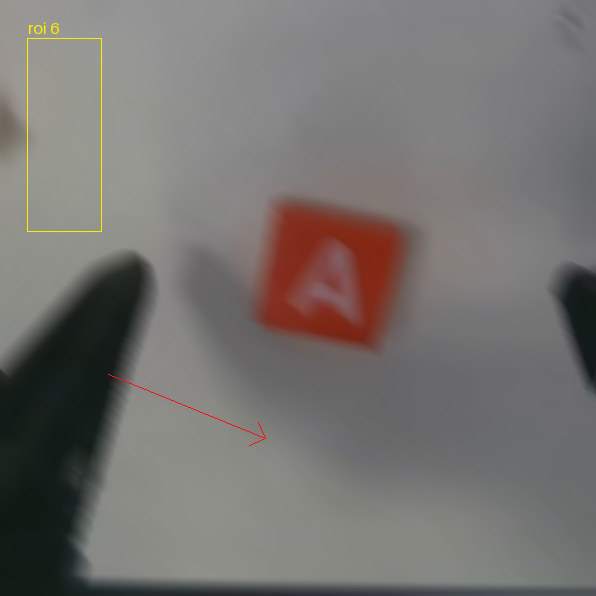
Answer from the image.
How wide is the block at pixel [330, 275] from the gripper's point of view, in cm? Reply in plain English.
A grasp on the block at pixel [330, 275] requires a jaw opening of about 2.9 centimetres.

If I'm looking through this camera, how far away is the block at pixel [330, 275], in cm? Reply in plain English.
The estimated depth of the block at pixel [330, 275] from the camera is 12.5 centimetres.

